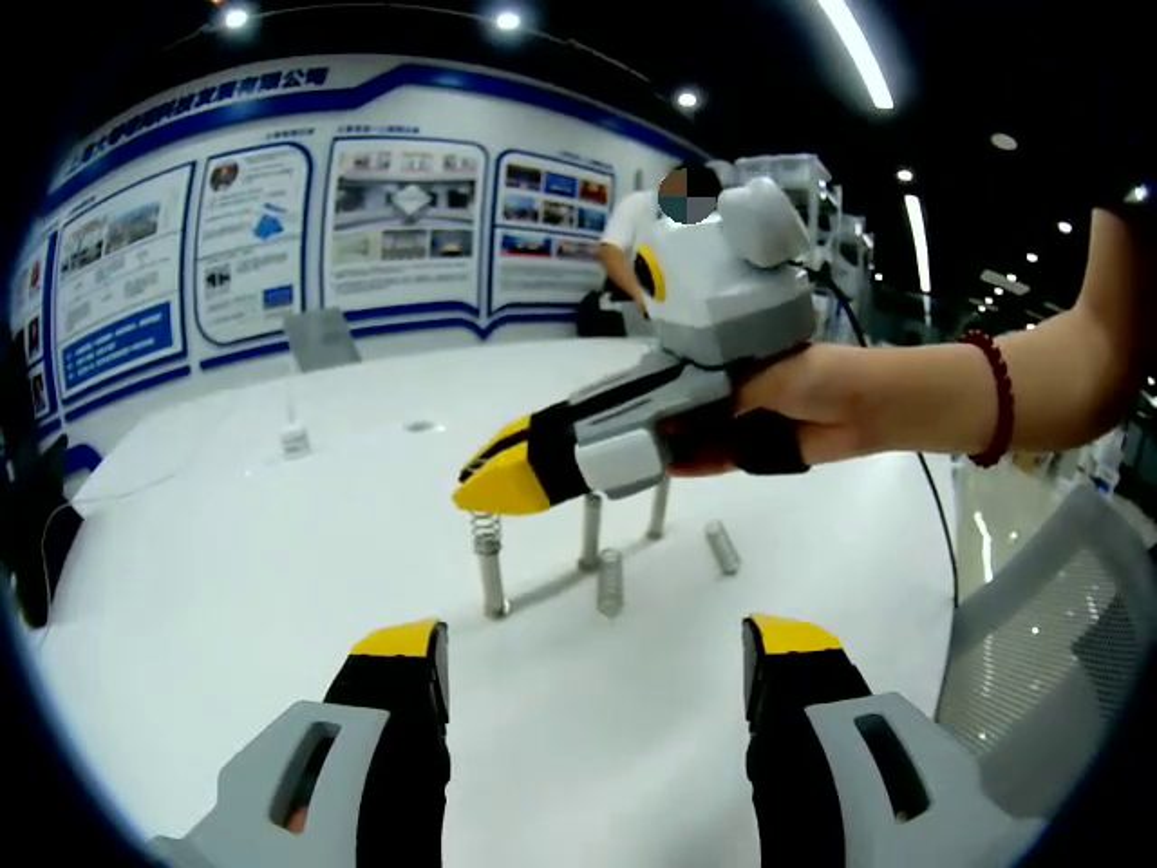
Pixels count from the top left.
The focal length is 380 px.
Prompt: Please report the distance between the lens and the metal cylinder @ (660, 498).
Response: Approximately 28.5 centimetres

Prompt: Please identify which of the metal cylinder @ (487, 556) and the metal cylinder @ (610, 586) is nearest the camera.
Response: The metal cylinder @ (487, 556)

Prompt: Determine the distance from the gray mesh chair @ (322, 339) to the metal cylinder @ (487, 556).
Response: Approximately 141.7 centimetres

